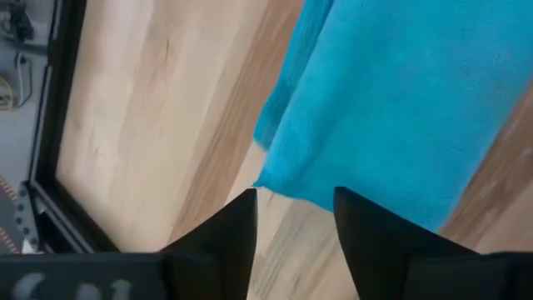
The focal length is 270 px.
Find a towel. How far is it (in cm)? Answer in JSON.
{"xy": [408, 70], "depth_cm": 13.0}
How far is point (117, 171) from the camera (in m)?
0.256
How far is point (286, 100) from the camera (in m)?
0.163
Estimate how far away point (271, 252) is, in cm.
17.9
